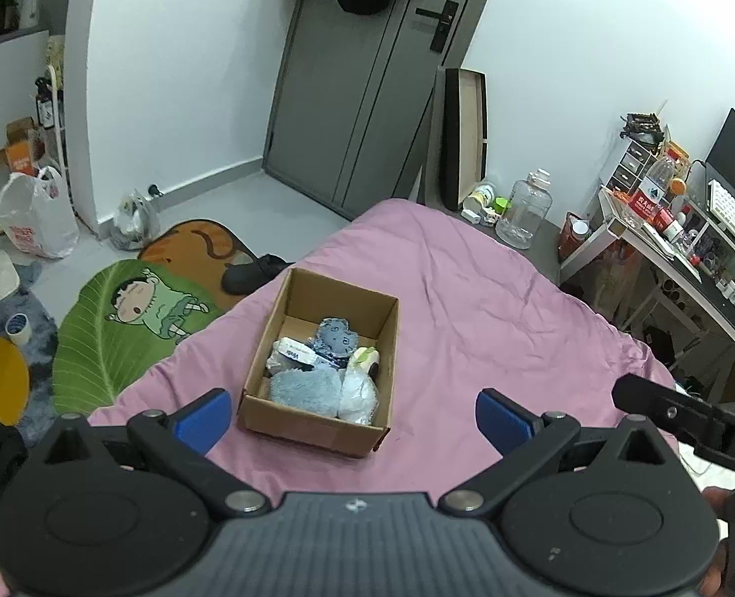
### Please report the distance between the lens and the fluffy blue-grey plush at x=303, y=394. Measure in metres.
0.381 metres

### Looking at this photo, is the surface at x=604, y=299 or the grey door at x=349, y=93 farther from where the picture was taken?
the grey door at x=349, y=93

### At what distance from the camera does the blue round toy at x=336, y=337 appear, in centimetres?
51.4 centimetres

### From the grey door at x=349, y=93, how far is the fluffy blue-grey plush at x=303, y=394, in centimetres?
137.7 centimetres

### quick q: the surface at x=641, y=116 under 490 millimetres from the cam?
no

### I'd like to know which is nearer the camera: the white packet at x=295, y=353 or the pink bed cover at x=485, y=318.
the white packet

